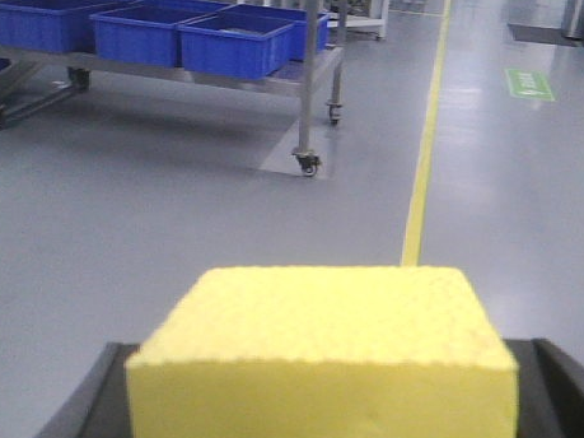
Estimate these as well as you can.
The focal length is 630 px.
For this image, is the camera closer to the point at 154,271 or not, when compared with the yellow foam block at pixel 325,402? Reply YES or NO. NO
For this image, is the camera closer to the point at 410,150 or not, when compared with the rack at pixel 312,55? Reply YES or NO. NO
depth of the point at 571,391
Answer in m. 0.09 metres, roughly.
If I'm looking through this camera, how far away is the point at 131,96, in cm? It's about 333 centimetres away.
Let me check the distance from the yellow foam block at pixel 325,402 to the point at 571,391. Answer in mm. Approximately 38 millimetres.
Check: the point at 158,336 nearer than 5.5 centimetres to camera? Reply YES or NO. NO
